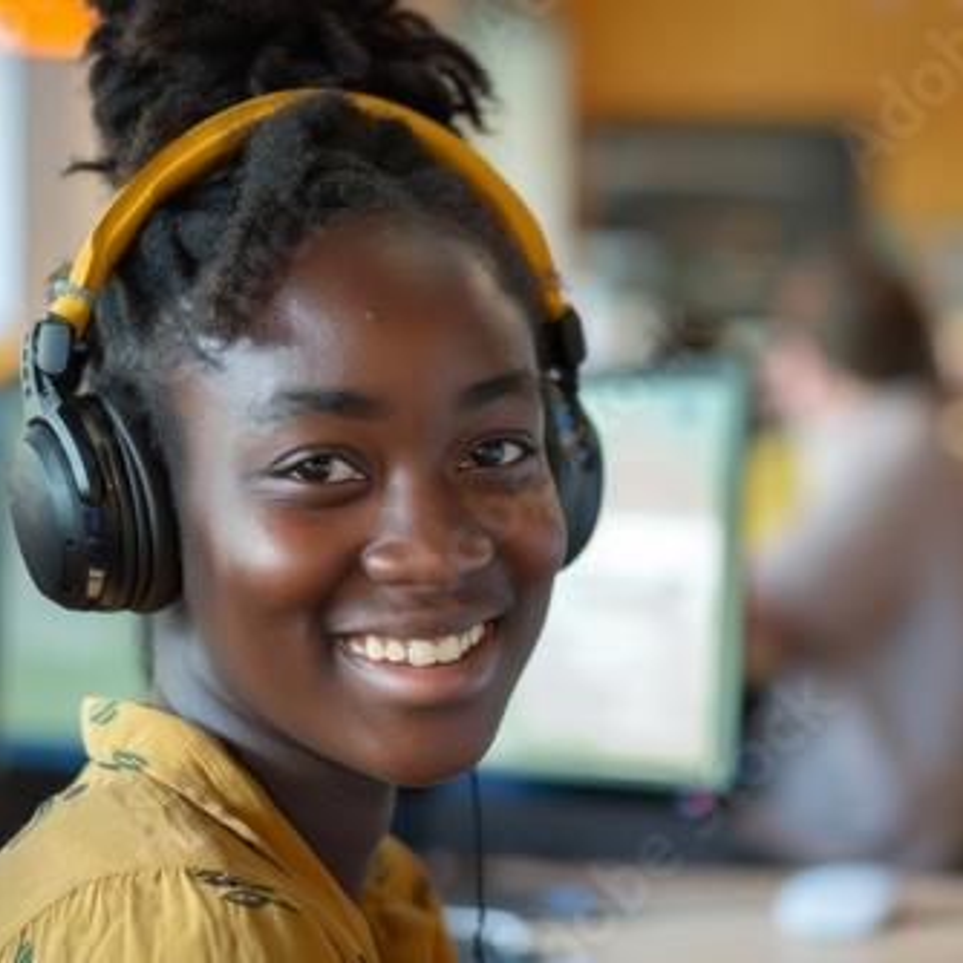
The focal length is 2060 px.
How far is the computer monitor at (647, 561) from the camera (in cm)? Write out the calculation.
Edges: (629, 373), (610, 786)
Real size ≈ 37.3 cm
Size in pixels = sqrt((629 - 610)^2 + (786 - 373)^2) = 413 px
Distance = focal length * real size / size in pixels = 2060 * 37.3 / 413 = 186.0 cm
